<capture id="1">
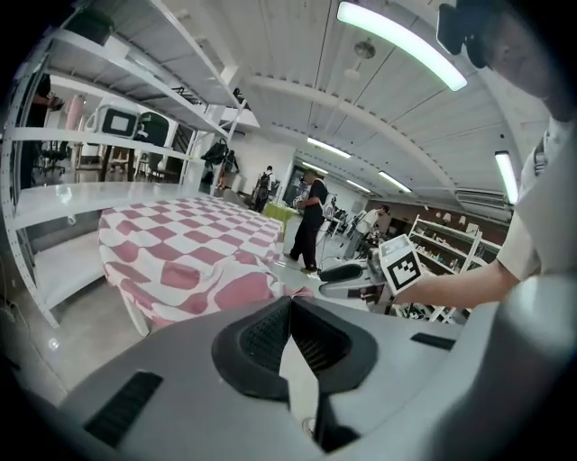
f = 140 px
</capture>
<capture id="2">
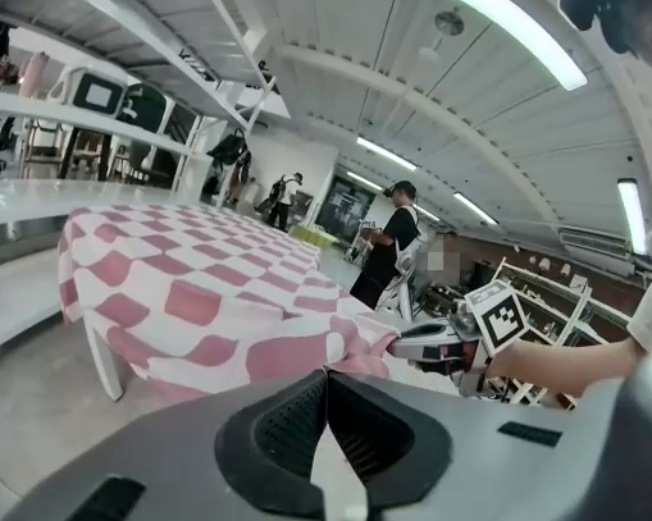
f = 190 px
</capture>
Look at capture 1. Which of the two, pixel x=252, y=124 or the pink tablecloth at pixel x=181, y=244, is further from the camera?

pixel x=252, y=124

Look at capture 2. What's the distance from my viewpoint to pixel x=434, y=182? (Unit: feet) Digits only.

12.9

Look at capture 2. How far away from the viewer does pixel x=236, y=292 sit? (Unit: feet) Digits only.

1.0

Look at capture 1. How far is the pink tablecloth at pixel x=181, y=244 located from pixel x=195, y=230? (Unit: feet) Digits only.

0.4

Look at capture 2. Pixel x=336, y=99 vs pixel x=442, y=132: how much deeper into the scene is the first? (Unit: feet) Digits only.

1.3

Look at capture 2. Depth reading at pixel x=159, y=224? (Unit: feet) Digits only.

1.3

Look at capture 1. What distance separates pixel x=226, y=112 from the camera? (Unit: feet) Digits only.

11.1

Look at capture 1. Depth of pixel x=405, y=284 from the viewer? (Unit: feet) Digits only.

0.6

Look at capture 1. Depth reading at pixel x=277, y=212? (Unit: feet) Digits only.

7.2

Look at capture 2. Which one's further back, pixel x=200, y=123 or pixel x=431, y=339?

pixel x=200, y=123

